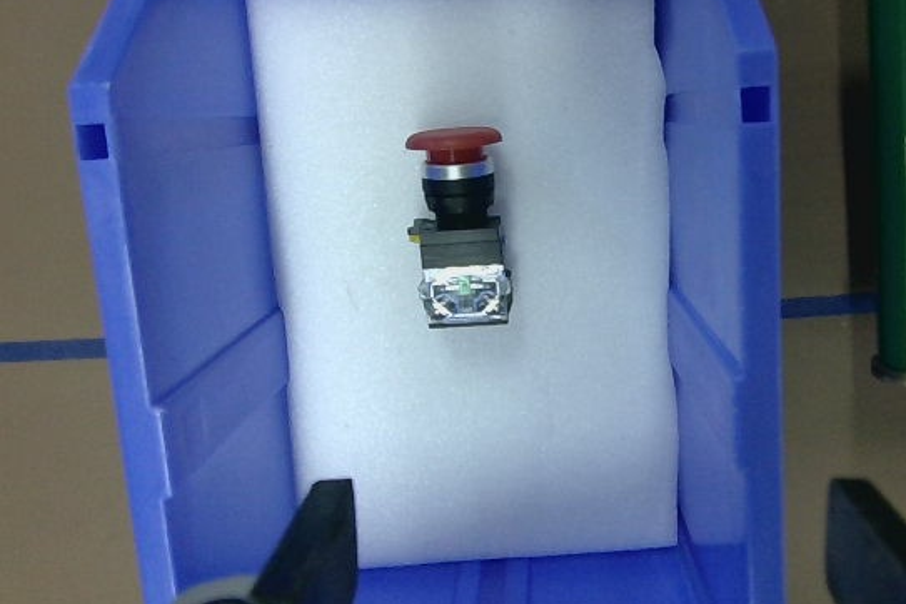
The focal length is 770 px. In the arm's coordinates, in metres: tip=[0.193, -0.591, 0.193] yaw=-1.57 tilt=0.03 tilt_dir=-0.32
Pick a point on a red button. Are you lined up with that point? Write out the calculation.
Red button: at (451, 145)
Spot straight below the gripper: (567, 311)
Offset right in the picture: about -0.044 m
Offset up in the picture: about 0.073 m
Picture right, in the arm's axes = (cos(yaw), sin(yaw)) = (cos(-1.57), sin(-1.57)) = (0.001, -1.000)
Picture up, in the arm's axes = (-sin(yaw), cos(yaw)) = (1.000, 0.001)
Move = offset right * picture right + offset up * picture up = -0.044 * (0.001, -1.000) + 0.073 * (1.000, 0.001) = (0.073, 0.044) m
Target = tip + move = (0.193, -0.591) + (0.073, 0.044) = (0.266, -0.547) m
Length of the move = sqrt(0.073^2 + 0.044^2) = 0.085 m
Lined up (within 0.02 m)? 0.085 >= 0.02, so no
